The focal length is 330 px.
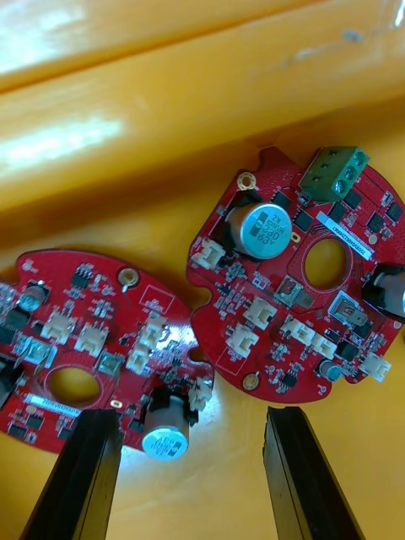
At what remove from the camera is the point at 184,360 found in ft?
0.39

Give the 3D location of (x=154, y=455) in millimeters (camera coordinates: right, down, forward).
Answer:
(-14, 66, 112)

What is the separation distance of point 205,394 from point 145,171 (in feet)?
0.27

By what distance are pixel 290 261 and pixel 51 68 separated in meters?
0.10

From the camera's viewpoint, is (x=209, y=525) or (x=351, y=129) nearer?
(x=351, y=129)

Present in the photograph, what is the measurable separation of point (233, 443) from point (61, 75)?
154 mm

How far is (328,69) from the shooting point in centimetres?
10.8

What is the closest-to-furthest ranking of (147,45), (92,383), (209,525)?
(147,45)
(92,383)
(209,525)

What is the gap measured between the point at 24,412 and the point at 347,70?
0.544ft

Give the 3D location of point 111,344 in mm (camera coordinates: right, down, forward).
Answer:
(-29, 29, 116)

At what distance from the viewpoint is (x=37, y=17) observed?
0.10m

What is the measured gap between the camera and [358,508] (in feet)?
0.54

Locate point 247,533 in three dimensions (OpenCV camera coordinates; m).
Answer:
(0.026, 0.133, 0.160)

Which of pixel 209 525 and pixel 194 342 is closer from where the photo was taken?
pixel 194 342

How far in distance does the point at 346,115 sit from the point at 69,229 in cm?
10.2

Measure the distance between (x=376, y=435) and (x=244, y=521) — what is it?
0.07 metres

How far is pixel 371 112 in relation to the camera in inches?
4.47

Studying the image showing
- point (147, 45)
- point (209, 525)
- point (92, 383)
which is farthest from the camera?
point (209, 525)

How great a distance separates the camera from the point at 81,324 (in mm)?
111

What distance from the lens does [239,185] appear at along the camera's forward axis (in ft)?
0.35

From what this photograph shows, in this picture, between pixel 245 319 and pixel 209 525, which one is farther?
pixel 209 525

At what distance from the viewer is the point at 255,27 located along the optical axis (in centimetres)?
10.2

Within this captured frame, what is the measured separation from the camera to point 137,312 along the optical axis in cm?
11.1
